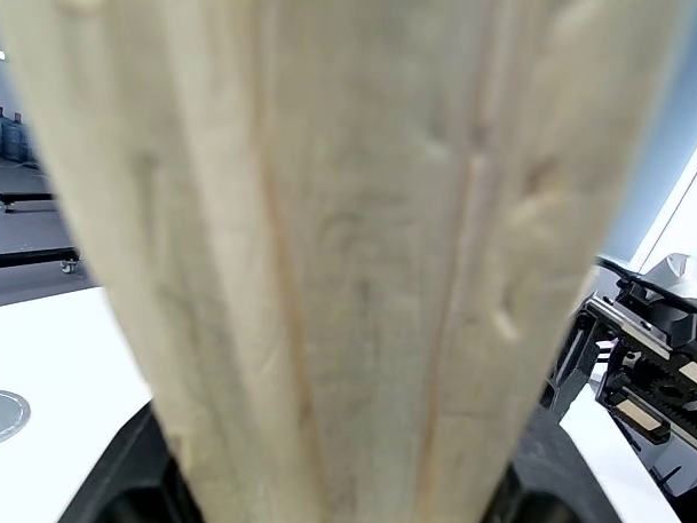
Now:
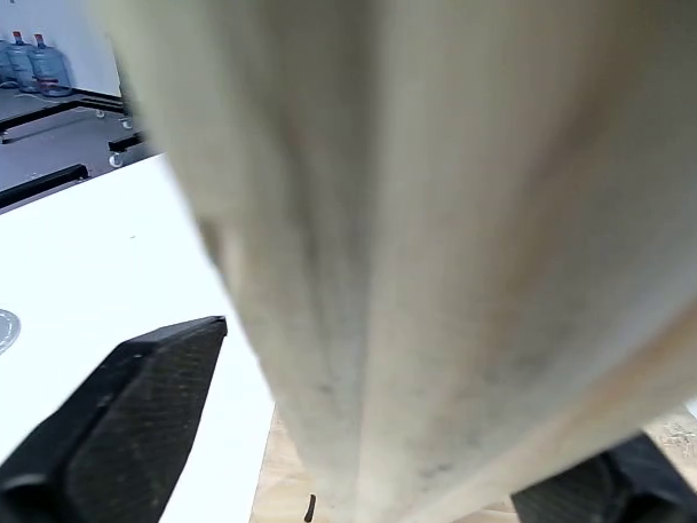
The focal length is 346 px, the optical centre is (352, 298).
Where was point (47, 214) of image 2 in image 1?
[72, 310]
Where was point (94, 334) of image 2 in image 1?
[97, 433]
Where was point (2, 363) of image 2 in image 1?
[9, 447]
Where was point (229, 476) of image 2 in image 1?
out of view
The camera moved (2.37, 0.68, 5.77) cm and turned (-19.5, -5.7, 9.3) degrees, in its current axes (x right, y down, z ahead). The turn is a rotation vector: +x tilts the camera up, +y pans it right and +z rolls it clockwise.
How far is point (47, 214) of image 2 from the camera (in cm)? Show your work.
Match in image 1: (72, 310)
Lens distortion: small
Without the rotation = (72, 310) rotated by (19.5, 5.7, -9.3) degrees = (115, 234)
Disparity in x = 115 − 47 = 68 px
Pixels from centre = 115 − 352 = -237 px
Depth = (focal length × move right − pixels from centre × move ahead) ÷ disparity = (346 × 2.37 − (-237) × 5.77) ÷ 68 = (820.02 − (-1367.49)) ÷ 68 = 2187.51 ÷ 68 = 32.2 cm
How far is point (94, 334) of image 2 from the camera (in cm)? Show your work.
Match in image 1: (97, 433)
Lens distortion: small
Without the rotation = (97, 433) rotated by (19.5, 5.7, -9.3) degrees = (177, 336)
Disparity in x = 177 − 94 = 83 px
Pixels from centre = 177 − 352 = -175 px
Depth = (focal length × move right − pixels from centre × move ahead) ÷ disparity = (346 × 2.37 − (-175) × 5.77) ÷ 83 = (820.02 − (-1009.75)) ÷ 83 = 1829.77 ÷ 83 = 22.0 cm
